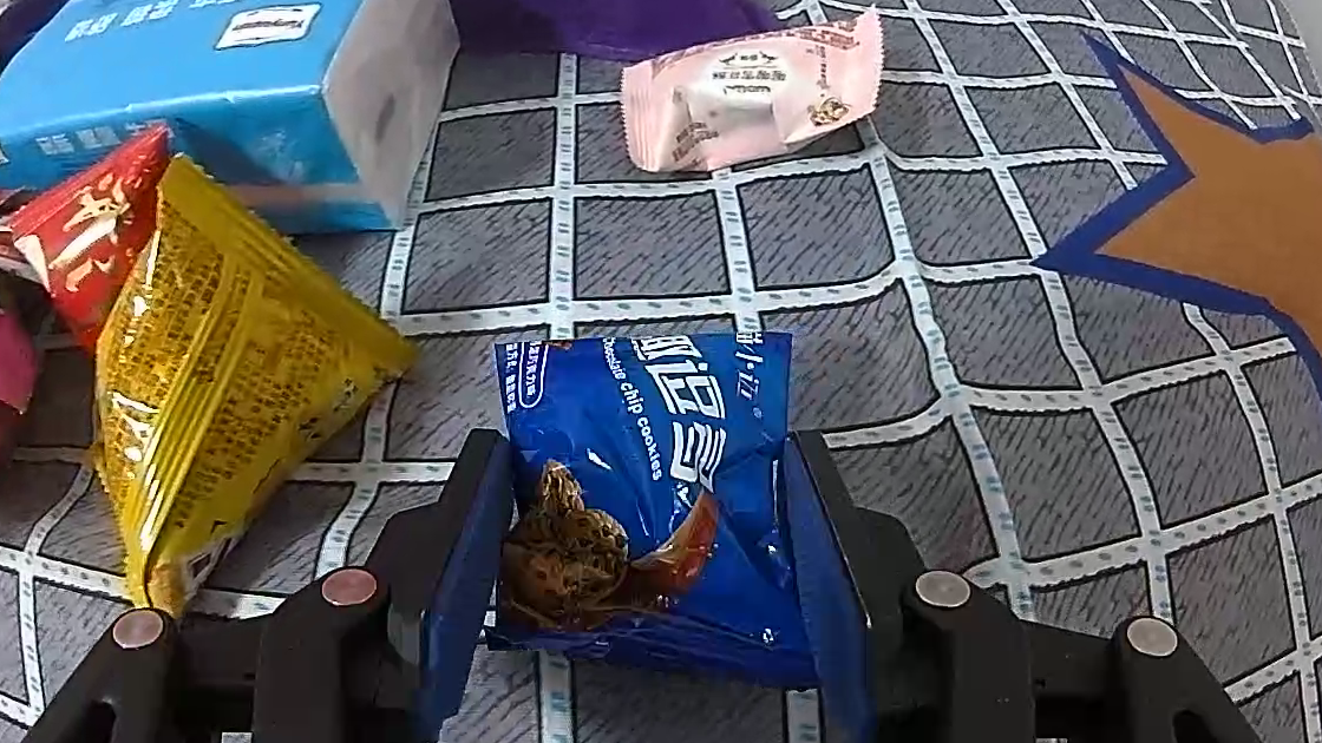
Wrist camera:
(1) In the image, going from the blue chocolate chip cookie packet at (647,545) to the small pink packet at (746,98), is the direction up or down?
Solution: up
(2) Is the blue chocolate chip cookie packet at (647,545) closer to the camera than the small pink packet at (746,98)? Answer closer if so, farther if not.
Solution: closer
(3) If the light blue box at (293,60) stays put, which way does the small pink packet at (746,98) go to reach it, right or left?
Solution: left
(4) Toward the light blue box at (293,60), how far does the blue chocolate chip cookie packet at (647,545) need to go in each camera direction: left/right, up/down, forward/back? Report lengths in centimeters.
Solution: 8.1 left, 8.9 up, 4.4 forward
